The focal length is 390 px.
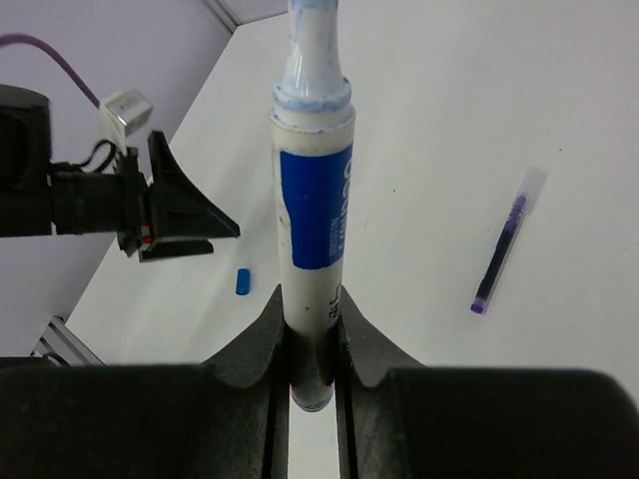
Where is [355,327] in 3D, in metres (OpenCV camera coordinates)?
(0.010, 0.023, 0.102)

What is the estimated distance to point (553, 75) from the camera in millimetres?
384

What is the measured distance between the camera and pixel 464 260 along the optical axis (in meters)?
0.352

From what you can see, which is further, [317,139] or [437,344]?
[437,344]

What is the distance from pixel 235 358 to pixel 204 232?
311mm

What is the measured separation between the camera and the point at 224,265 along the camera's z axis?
52.9cm

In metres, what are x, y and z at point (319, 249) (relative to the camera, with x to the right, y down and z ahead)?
(0.001, 0.002, 0.081)

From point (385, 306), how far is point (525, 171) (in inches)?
7.10

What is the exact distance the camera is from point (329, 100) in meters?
0.061

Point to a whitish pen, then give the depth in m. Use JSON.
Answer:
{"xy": [312, 210], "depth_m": 0.073}

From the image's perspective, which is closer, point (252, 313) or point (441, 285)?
point (441, 285)

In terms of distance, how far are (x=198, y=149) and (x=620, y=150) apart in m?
0.615

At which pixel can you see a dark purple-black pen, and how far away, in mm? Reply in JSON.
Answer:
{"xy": [507, 242], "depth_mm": 331}

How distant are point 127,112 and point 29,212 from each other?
0.129 meters

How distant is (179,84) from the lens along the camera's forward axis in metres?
0.834

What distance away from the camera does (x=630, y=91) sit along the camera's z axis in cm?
33.7

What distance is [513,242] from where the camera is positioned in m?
0.335

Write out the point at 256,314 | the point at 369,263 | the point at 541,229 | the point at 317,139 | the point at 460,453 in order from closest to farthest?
1. the point at 460,453
2. the point at 317,139
3. the point at 541,229
4. the point at 369,263
5. the point at 256,314

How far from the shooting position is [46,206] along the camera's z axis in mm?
317
